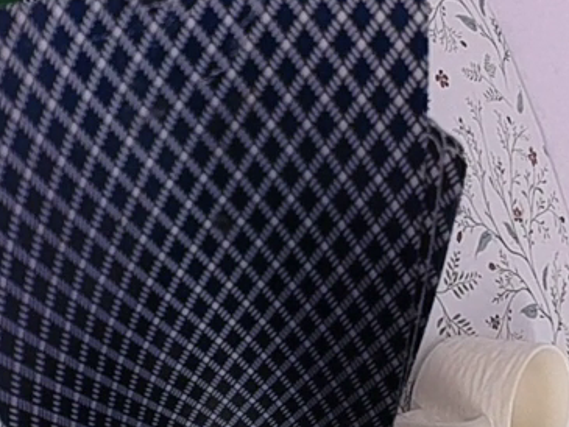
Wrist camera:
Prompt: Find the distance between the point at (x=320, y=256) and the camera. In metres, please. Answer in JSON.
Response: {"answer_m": 0.058}

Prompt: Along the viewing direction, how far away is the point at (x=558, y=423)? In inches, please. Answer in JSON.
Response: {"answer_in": 13.0}

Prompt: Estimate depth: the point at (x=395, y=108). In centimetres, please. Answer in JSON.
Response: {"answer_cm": 4.9}

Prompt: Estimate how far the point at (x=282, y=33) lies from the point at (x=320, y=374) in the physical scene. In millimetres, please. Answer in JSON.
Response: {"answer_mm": 43}

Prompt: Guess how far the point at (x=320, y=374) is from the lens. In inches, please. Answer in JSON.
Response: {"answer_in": 2.7}

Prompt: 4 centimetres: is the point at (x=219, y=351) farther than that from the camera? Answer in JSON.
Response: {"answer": true}

